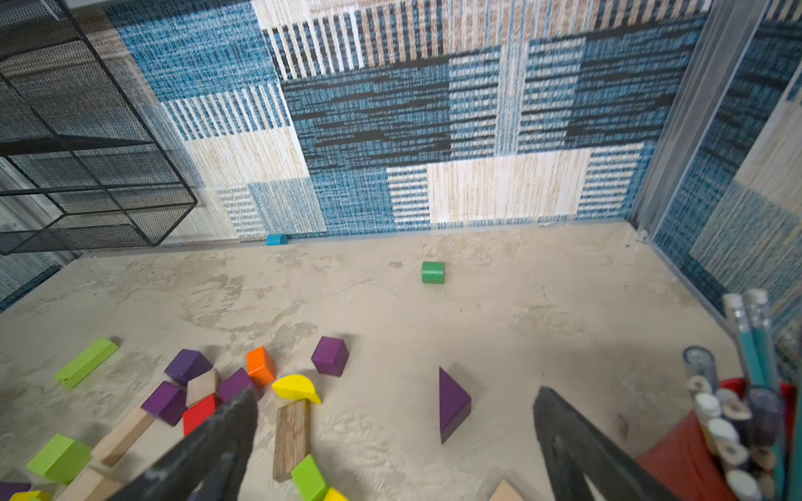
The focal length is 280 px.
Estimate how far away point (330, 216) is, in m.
0.554
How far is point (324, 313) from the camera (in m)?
0.403
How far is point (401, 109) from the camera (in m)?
0.433
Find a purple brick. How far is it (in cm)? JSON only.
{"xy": [190, 364], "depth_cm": 33.6}
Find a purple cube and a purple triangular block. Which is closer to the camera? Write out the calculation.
Purple cube: pixel (330, 357), depth ≈ 31.5 cm
Purple triangular block: pixel (455, 399), depth ≈ 26.2 cm
Depths: 26.2 < 31.5
Closer to the camera: purple triangular block
